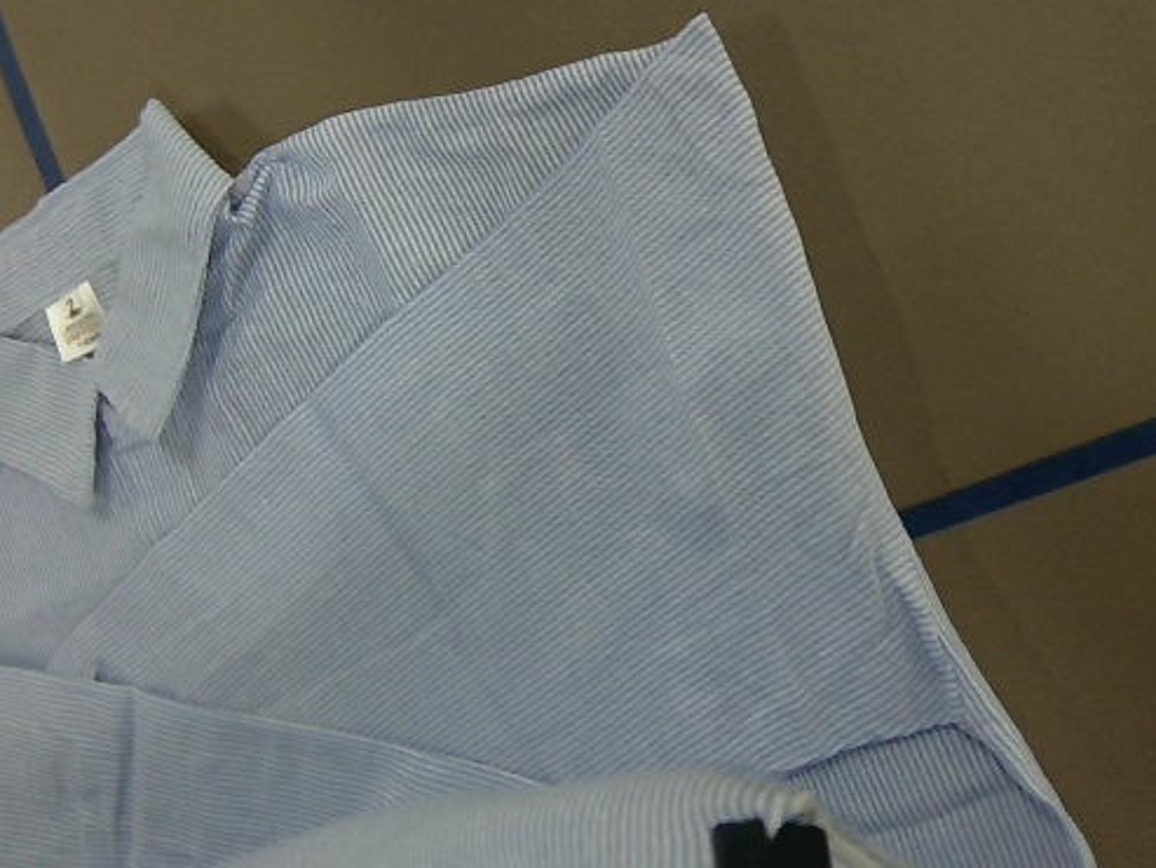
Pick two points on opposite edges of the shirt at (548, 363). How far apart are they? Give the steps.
Physical size ≈ 24.5 cm
Opposite edges: (467, 757), (613, 51)
Apparent size = √((613 − 467)² + (757 − 51)²) = 721 px
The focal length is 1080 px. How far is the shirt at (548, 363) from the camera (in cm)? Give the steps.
Distance = focal length × physical size ÷ apparent size = 1080 × 24.5 ÷ 721 = 36.7 cm
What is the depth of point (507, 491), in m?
0.366
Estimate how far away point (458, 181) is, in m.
0.369
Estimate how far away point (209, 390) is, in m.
0.401
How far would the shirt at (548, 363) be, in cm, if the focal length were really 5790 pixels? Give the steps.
Distance = focal length × physical size ÷ apparent size = 5790 × 24.5 ÷ 721 = 196.7 cm
